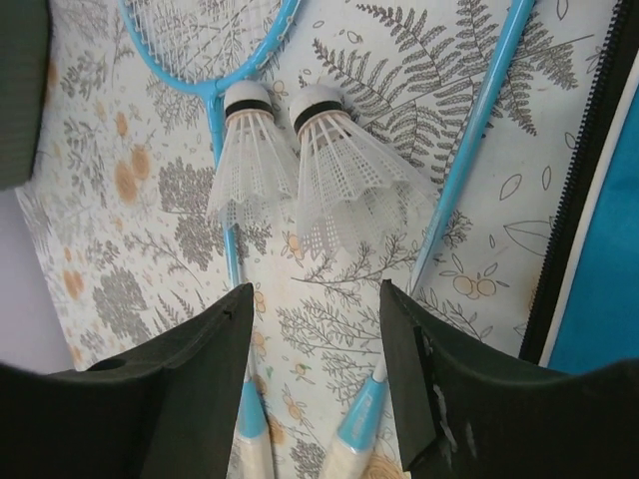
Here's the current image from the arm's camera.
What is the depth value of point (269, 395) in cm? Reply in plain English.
As far as I can tell, point (269, 395) is 30.7 centimetres from the camera.

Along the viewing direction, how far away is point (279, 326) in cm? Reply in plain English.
In this image, the depth of point (279, 326) is roughly 27.6 centimetres.

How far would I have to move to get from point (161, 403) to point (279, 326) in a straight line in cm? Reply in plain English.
Taking depth into account, point (161, 403) and point (279, 326) are 21.5 centimetres apart.

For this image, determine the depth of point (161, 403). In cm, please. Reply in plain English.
Point (161, 403) lies at roughly 6.3 centimetres from the camera.

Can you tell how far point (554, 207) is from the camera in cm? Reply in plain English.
Point (554, 207) sits 14.9 centimetres from the camera.

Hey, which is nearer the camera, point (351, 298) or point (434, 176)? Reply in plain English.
Of point (351, 298) and point (434, 176), the lower depth value goes to point (434, 176).

